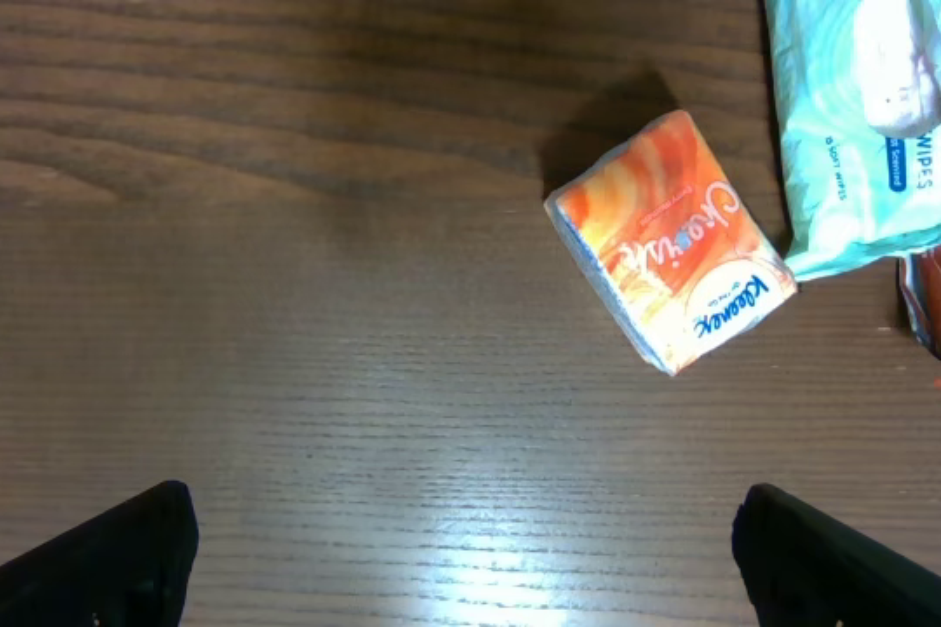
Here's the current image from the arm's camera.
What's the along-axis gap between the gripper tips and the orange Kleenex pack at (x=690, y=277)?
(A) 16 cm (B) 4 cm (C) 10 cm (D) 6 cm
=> (C) 10 cm
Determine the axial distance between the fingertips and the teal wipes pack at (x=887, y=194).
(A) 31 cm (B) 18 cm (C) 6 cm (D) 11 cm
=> (D) 11 cm
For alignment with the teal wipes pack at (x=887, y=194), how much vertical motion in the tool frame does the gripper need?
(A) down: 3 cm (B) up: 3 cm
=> (B) up: 3 cm
